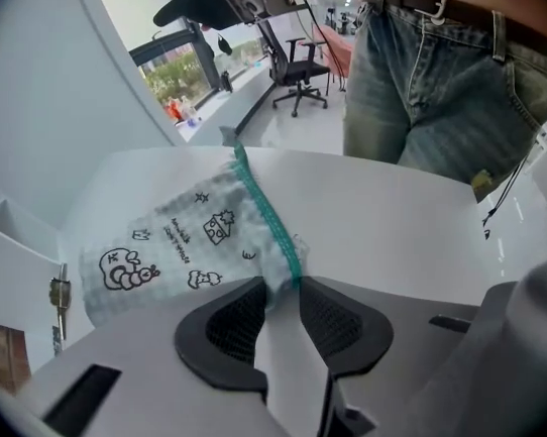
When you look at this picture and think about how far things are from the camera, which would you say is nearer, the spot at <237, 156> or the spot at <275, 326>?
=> Between the spot at <237, 156> and the spot at <275, 326>, the one closer to the camera is the spot at <275, 326>.
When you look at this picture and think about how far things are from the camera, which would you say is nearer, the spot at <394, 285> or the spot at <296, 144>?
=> Between the spot at <394, 285> and the spot at <296, 144>, the one closer to the camera is the spot at <394, 285>.
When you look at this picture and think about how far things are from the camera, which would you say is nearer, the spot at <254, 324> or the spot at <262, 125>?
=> Between the spot at <254, 324> and the spot at <262, 125>, the one closer to the camera is the spot at <254, 324>.
